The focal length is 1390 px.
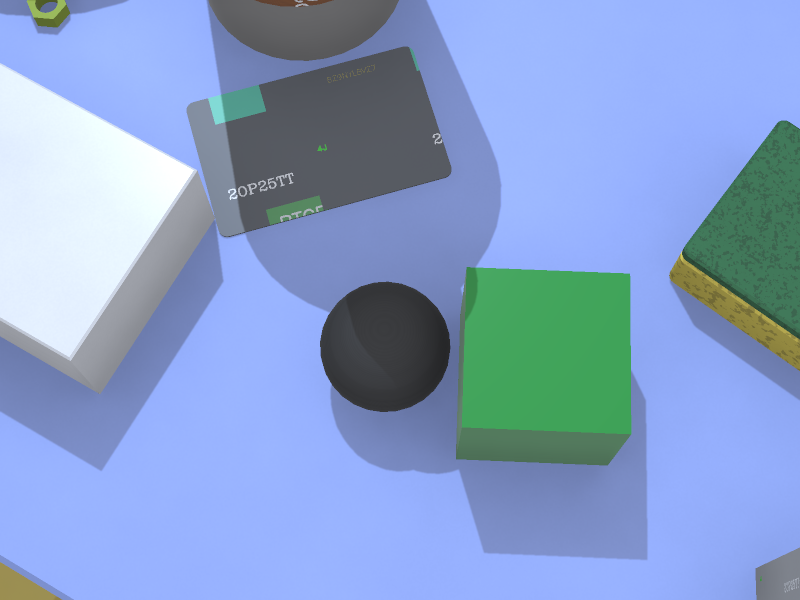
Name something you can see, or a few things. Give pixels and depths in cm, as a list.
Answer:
- cube (544, 366): 42.5 cm
- nut (51, 16): 51.1 cm

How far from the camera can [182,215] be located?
0.460 meters

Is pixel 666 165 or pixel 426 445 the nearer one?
pixel 426 445

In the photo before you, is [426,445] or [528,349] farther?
[426,445]

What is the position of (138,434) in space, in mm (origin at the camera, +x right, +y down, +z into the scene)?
(-88, 45, 471)

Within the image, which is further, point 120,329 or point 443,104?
point 443,104

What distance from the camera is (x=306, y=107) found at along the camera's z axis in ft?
1.661

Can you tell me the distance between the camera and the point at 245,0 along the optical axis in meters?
0.478

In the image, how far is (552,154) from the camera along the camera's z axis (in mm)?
501

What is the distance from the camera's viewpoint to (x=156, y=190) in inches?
17.65

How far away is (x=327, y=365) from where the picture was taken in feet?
1.472

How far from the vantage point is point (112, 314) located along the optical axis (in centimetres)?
44.6

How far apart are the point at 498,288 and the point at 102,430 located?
0.476ft

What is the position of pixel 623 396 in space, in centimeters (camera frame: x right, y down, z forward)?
(6.8, 2.9, 42.2)

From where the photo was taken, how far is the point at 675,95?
1.667ft

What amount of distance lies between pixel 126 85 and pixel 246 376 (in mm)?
120

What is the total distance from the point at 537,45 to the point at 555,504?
17.0cm

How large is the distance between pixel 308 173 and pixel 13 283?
114 millimetres
